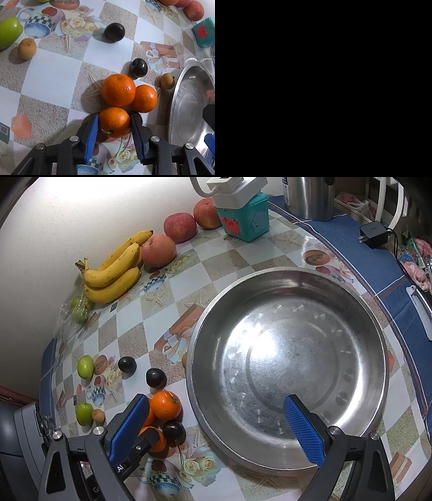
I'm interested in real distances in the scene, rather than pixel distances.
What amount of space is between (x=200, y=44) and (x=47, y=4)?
408mm

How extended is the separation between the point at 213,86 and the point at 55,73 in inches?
13.91

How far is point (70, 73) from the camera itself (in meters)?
0.139

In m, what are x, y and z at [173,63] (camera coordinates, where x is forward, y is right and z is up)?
(0.203, 0.132, 0.047)

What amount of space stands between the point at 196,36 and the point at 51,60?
394 millimetres

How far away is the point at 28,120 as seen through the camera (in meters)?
0.113

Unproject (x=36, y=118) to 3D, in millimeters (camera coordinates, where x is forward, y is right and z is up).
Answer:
(118, -85, -36)

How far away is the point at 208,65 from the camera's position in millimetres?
277

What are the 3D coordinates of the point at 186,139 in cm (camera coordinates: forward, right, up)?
(19.8, 17.4, -11.9)

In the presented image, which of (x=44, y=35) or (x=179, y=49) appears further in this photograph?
(x=179, y=49)

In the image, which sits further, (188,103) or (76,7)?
(188,103)

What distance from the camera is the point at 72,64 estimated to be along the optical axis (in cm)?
14.1

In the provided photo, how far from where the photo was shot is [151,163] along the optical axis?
6.1cm

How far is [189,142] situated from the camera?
202mm

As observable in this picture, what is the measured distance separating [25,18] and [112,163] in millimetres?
249

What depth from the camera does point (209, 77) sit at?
0.690 feet

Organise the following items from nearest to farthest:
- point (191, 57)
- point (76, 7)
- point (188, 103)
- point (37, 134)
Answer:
point (37, 134), point (76, 7), point (188, 103), point (191, 57)

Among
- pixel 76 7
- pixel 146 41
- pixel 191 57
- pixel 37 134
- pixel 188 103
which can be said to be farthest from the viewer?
pixel 191 57

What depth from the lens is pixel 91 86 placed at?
146 mm

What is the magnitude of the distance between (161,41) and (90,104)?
7.05 inches

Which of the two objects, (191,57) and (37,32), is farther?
(191,57)

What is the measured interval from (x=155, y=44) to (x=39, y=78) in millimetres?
198

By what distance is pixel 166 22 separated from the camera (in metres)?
0.215
